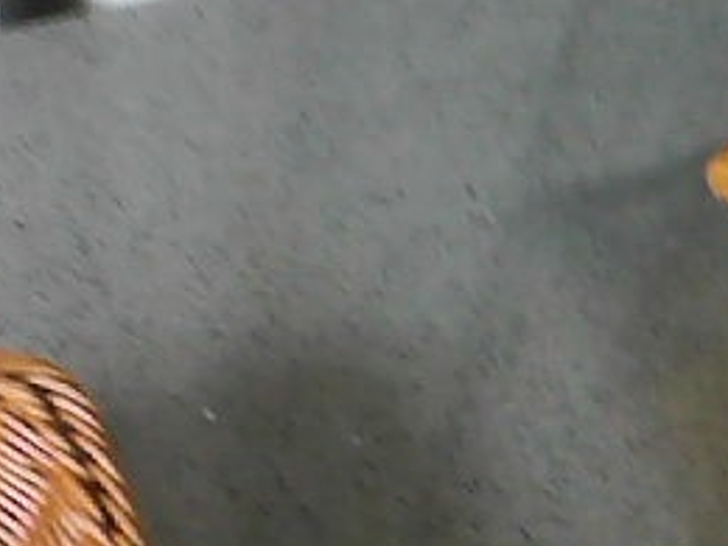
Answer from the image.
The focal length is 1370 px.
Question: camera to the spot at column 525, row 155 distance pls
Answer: 56.4 centimeters

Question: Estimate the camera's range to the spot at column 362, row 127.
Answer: 56.6 centimeters

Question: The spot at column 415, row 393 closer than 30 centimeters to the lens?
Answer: No

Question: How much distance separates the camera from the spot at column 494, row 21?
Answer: 61.4 centimeters

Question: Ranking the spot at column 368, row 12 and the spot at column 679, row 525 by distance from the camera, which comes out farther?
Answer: The spot at column 368, row 12

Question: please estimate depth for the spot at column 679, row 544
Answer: 45.1 centimeters

